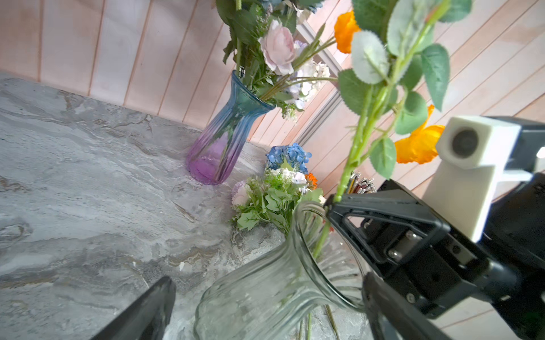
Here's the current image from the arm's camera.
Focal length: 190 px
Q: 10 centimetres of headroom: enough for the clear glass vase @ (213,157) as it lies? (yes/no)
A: no
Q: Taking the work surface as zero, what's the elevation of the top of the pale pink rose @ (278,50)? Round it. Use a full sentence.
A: Measured up from the work surface, the highest point of the pale pink rose @ (278,50) is at 31 centimetres.
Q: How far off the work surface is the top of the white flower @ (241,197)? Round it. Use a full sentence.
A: Measured up from the work surface, the highest point of the white flower @ (241,197) is at 7 centimetres.
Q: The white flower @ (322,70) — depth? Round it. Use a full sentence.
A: Seen from the camera, the white flower @ (322,70) lies at a depth of 33 centimetres.
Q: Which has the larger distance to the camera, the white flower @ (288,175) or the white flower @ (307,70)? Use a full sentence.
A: Of the white flower @ (288,175) and the white flower @ (307,70), the one sitting further away is the white flower @ (288,175).
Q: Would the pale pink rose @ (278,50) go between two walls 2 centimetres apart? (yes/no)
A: no
